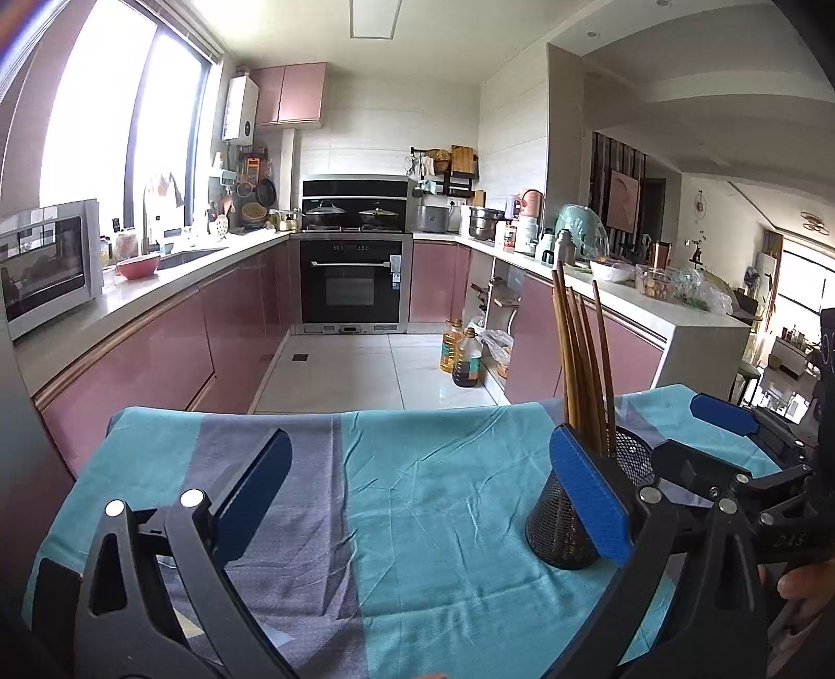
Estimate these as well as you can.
**Question:** Is the built-in oven at (x=355, y=279) small enough across to fit a 1 foot opening? (yes/no)
**Answer:** no

**Question:** From where this photo was taken, how far away is the built-in oven at (x=355, y=279)? Report lengths in feet. Roughly is fine.
**Answer:** 8 feet

